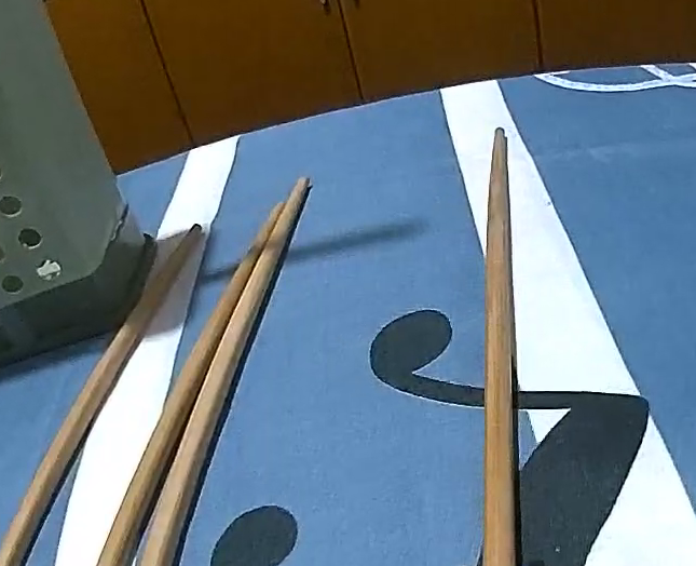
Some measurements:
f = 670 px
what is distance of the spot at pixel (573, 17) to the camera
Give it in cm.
126.4 centimeters
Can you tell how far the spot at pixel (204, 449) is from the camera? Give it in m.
0.175 meters
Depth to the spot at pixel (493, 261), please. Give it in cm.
20.1 centimeters
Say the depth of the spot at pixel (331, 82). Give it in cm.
137.3 centimeters
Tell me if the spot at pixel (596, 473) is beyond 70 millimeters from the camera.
yes
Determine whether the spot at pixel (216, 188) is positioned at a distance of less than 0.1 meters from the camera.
no
